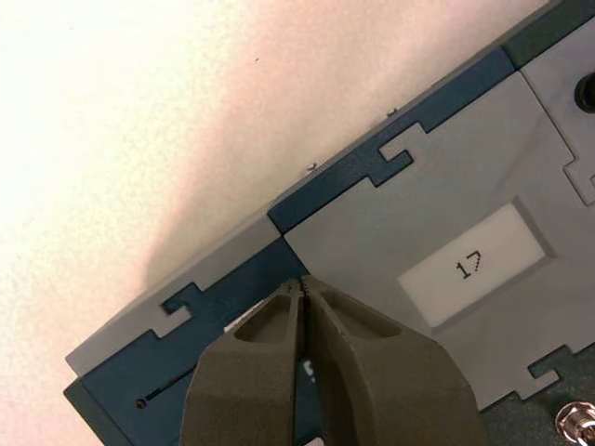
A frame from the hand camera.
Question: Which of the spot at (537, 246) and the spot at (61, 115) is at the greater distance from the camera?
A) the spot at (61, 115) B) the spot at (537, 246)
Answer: A)

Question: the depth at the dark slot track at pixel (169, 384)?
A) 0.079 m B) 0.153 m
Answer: B)

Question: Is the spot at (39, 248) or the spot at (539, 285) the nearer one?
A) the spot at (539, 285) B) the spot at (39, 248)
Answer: A)

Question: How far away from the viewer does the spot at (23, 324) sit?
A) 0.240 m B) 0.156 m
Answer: A)

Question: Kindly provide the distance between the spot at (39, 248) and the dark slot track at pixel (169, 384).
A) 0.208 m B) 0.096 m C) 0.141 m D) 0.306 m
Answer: C)

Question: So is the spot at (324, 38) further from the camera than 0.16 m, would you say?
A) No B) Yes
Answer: B)

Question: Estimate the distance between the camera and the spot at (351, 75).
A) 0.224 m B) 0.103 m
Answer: A)

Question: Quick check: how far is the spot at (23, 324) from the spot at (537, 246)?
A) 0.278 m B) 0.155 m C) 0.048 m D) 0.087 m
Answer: A)

